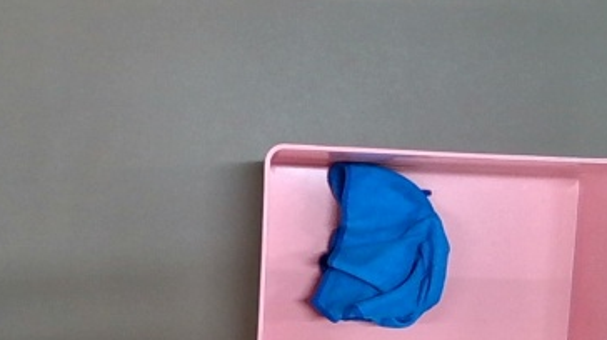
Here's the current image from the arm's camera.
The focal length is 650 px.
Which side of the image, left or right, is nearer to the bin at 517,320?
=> right
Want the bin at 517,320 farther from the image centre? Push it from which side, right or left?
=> left
